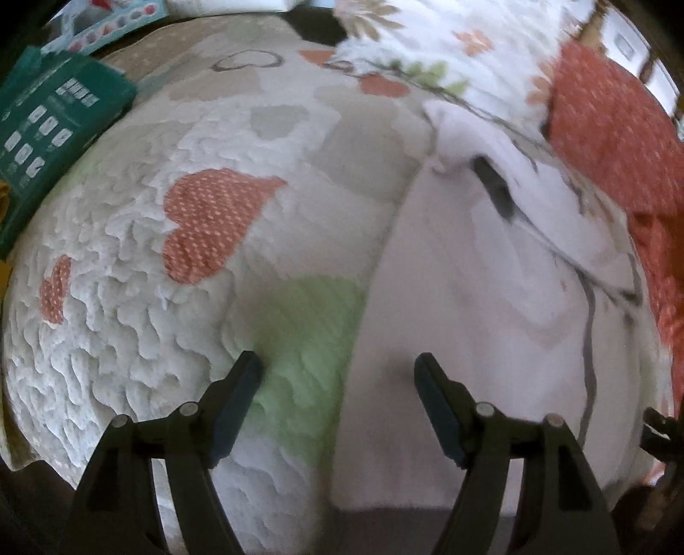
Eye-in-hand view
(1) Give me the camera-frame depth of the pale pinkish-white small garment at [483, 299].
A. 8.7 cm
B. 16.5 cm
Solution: B
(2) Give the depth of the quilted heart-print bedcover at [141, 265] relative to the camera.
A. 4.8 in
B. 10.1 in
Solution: A
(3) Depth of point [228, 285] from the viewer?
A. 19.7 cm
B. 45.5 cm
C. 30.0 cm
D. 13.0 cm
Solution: D
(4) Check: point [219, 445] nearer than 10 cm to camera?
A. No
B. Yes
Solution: B
